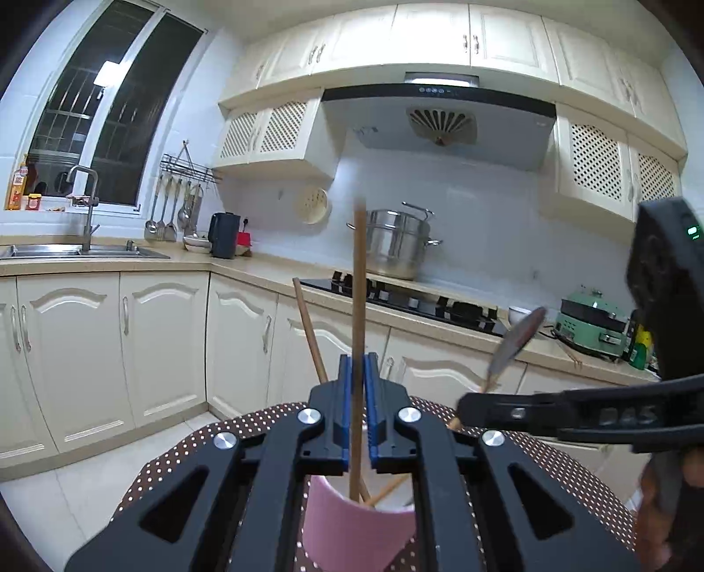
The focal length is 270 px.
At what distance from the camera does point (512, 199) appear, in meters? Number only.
1.059

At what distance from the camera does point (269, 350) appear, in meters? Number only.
0.928

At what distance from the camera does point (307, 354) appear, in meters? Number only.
0.863

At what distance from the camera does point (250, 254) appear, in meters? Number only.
1.689

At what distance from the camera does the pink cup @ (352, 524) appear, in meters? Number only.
0.107

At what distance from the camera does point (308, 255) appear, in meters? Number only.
1.517

